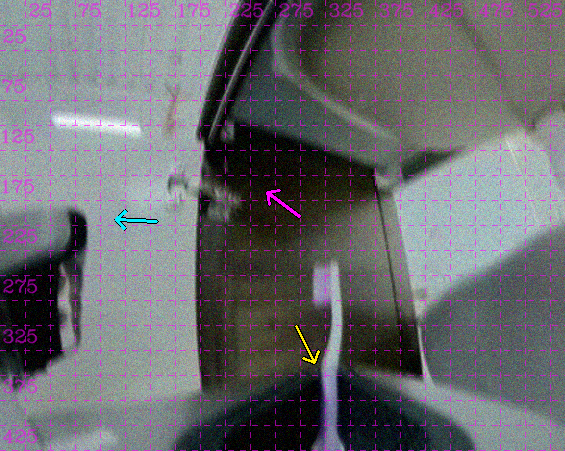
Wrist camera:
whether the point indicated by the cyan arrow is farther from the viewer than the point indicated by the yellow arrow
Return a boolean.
False
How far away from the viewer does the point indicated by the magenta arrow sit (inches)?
15.3
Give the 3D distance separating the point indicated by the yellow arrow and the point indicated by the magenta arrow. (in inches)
11.0
